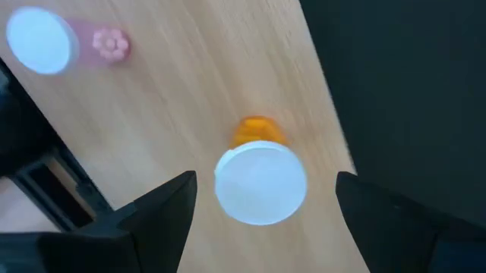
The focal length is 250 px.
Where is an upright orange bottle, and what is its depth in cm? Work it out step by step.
Location: (260, 176)
Endpoints: (217, 198), (292, 151)
Size in pixels = √((292 - 217)² + (198 - 151)²) = 89 px
Real size ≈ 4.0 cm
Distance from the camera = focal length · real size / size in pixels = 250 · 4.0 / 89 = 11.2 cm
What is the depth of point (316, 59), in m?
0.16
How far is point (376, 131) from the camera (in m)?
0.23
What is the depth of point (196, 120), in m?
0.18
